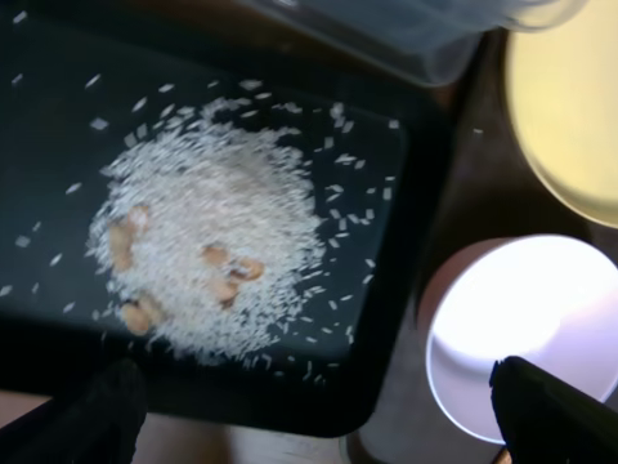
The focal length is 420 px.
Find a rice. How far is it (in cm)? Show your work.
Pixel: (214, 178)
Endpoints: (148, 141), (281, 318)
Apparent size = √((281 − 148)² + (318 − 141)²) = 221 px
Physical size ≈ 12.4 cm
Depth = focal length × physical size / apparent size = 420 × 12.4 / 221 = 23.6 cm
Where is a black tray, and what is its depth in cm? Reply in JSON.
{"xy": [8, 143], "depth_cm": 21.4}
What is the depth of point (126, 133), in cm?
22.0
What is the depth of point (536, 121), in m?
0.245
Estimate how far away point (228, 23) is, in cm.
21.5
